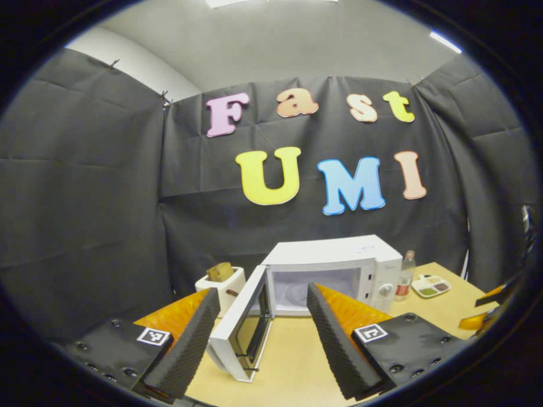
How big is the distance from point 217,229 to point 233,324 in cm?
75.1

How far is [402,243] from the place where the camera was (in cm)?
86.4

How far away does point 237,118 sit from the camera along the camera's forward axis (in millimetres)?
1034

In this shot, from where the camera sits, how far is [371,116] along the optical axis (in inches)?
37.41

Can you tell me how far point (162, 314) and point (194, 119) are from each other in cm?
127.8

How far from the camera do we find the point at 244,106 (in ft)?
3.426

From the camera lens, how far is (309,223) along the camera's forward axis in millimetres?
946

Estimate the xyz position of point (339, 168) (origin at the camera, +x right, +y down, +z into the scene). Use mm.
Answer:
(366, -213, 951)

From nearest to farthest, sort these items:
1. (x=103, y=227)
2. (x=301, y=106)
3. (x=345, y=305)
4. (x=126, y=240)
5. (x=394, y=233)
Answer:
1. (x=345, y=305)
2. (x=103, y=227)
3. (x=126, y=240)
4. (x=394, y=233)
5. (x=301, y=106)

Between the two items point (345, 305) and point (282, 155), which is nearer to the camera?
point (345, 305)

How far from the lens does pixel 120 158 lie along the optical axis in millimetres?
730

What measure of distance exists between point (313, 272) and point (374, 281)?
0.679 feet

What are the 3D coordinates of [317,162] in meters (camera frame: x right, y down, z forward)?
(0.248, -0.248, 0.965)

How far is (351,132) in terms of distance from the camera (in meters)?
0.958

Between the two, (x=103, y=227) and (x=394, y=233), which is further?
(x=394, y=233)

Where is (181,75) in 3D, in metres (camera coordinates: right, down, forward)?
(-1.258, -2.101, 1.854)

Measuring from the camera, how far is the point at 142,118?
0.864 m

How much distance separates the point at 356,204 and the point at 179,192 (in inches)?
38.90

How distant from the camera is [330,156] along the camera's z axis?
0.966 meters

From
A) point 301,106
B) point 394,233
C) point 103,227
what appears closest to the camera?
point 103,227

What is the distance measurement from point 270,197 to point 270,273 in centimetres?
51.0

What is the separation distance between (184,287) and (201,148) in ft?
3.218

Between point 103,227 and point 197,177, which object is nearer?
point 103,227
